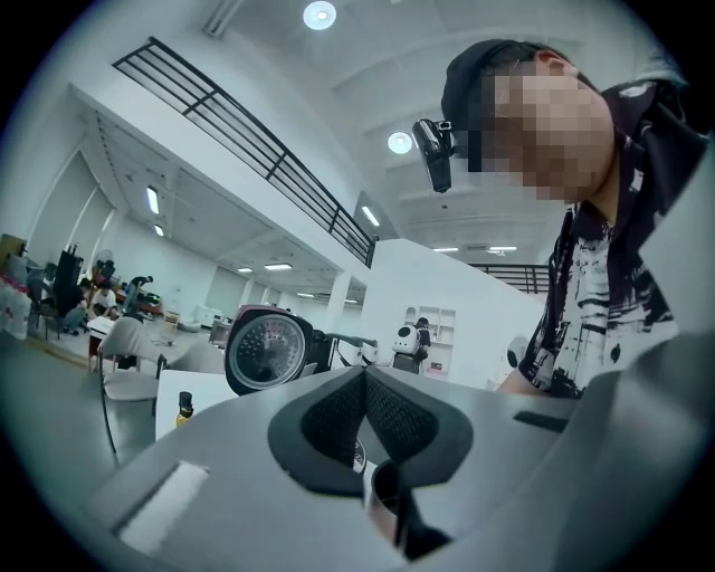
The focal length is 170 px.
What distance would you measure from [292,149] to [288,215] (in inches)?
55.76

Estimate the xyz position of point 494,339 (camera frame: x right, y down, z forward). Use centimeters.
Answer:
(248.4, 102.5, 253.9)

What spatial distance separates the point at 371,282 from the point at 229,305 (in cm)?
582.3

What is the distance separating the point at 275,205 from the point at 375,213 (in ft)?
13.479

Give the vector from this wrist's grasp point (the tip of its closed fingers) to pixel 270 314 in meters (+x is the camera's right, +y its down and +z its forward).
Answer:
(-0.255, 0.033, 0.326)

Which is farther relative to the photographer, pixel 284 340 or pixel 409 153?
pixel 409 153

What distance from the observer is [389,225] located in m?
5.957

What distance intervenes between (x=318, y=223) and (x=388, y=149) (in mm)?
3562

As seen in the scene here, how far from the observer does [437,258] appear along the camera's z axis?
360.3cm

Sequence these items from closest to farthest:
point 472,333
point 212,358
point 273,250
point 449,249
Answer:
1. point 212,358
2. point 472,333
3. point 273,250
4. point 449,249

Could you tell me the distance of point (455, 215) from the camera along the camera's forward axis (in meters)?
5.803

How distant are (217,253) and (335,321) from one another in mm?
4609

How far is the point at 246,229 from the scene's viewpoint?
2.976 metres

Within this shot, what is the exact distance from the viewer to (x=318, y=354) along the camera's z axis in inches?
91.73

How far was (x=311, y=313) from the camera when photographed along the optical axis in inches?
281.51

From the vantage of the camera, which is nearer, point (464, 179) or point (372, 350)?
point (372, 350)

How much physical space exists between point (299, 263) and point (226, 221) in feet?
6.368

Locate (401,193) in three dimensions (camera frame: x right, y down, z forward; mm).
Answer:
(1553, -3312, 5691)

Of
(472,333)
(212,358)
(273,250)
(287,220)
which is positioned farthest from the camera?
(273,250)

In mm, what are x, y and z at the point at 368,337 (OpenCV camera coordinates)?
(195, 1225, 3680)

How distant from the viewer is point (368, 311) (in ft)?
13.035

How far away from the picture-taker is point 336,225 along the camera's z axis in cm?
365.5

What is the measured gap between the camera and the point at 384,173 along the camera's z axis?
16.451 feet

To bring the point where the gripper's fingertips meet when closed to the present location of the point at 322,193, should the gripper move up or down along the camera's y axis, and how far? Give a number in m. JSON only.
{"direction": "up", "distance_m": 1.887}

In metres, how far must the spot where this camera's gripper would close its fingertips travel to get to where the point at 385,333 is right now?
3.592

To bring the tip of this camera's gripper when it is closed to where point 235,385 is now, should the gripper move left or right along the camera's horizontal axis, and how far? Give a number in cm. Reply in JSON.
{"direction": "left", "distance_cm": 34.0}

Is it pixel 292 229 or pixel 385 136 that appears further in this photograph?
pixel 385 136
